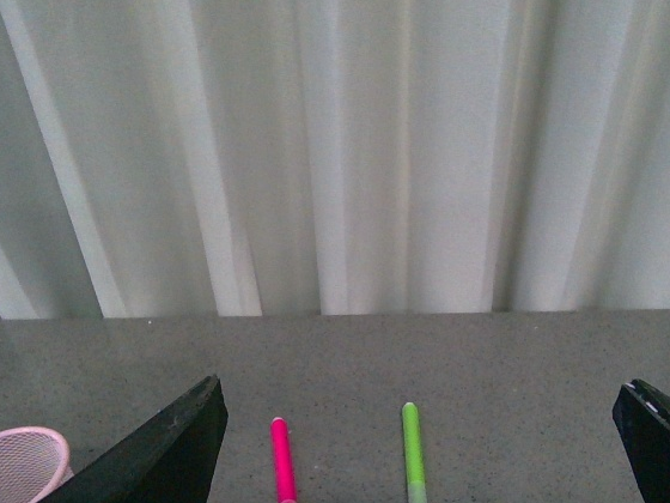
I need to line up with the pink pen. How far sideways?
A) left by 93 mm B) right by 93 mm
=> A) left by 93 mm
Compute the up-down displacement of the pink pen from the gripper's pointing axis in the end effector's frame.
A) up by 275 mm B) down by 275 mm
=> B) down by 275 mm
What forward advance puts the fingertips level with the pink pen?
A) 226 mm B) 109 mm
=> A) 226 mm
